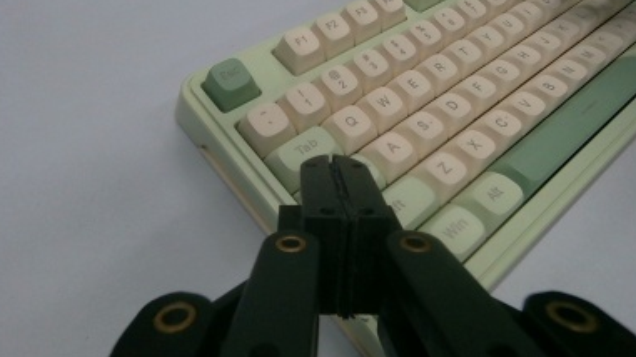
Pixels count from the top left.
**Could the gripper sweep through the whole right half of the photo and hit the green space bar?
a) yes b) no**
a) yes

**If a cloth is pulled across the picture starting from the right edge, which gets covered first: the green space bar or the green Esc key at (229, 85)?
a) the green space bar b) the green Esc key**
a) the green space bar

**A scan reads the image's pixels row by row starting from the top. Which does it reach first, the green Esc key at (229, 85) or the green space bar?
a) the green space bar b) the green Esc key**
b) the green Esc key

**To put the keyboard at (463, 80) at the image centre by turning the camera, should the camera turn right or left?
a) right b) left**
a) right

